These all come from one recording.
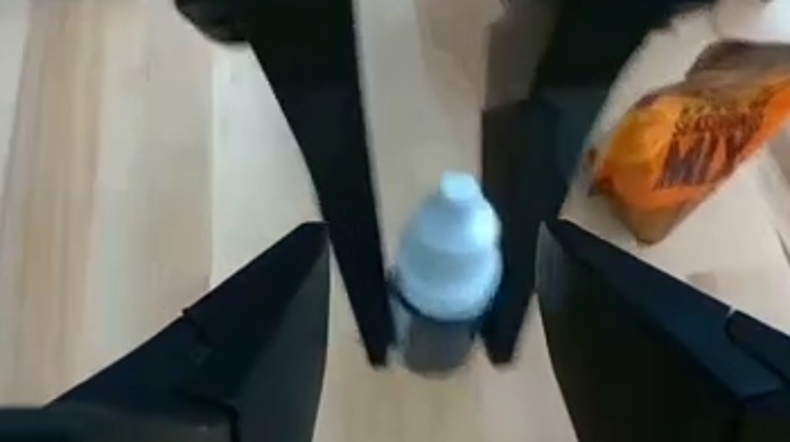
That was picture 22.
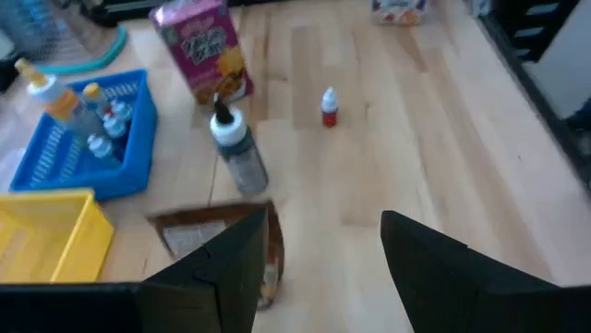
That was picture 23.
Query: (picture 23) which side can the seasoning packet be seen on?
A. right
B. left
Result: B. left
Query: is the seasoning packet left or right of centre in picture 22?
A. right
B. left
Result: A. right
